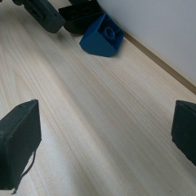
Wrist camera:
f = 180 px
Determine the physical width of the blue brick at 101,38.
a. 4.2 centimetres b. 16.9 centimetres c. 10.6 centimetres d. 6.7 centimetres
a. 4.2 centimetres
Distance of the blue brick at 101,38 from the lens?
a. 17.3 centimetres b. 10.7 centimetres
a. 17.3 centimetres
